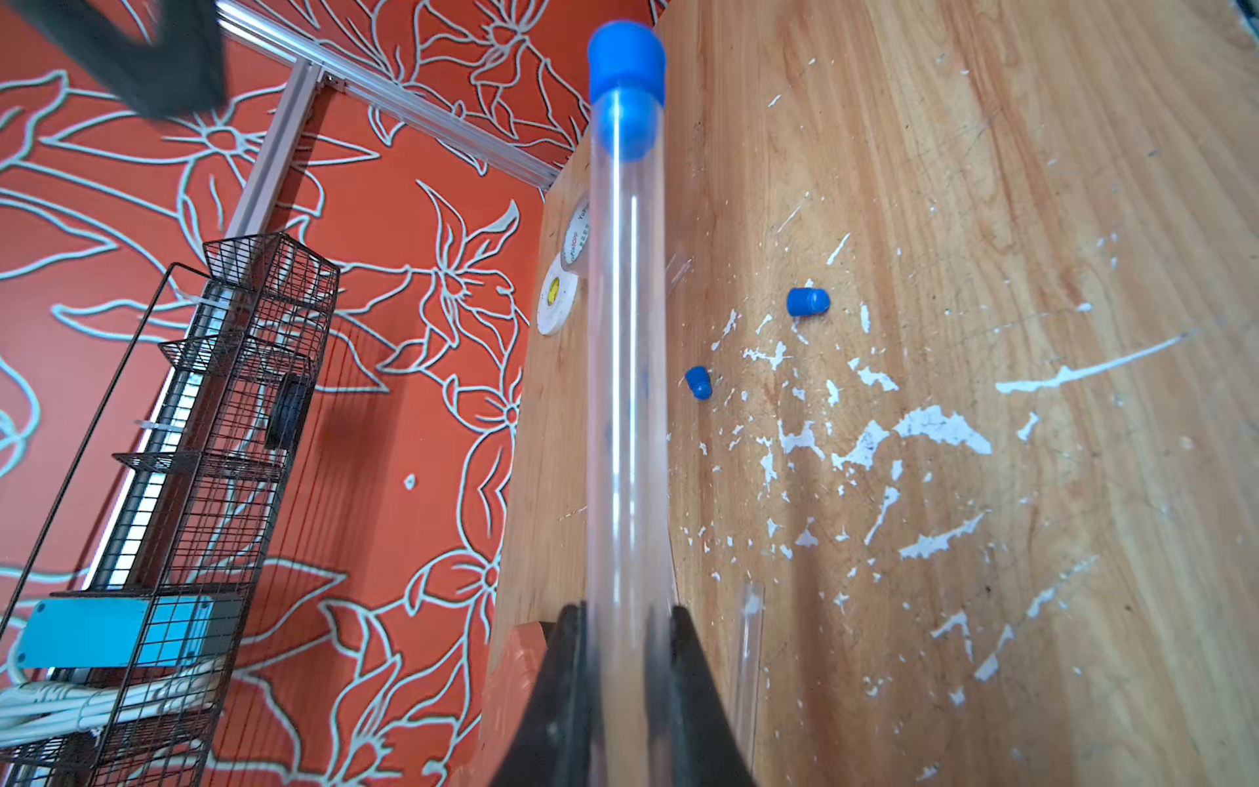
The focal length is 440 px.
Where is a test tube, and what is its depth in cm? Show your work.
Location: (627, 457)
Opposite edges: (587, 403), (665, 403)
Size in the image = 665 - 587 = 78 px
True size ≈ 1.5 cm
Distance = focal length × true size / size in the image = 440 × 1.5 / 78 = 8.5 cm
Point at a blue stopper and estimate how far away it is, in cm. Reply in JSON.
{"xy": [806, 299], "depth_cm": 25.1}
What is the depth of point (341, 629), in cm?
54.4
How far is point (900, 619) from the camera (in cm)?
18.9
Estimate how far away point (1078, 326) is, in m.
0.160
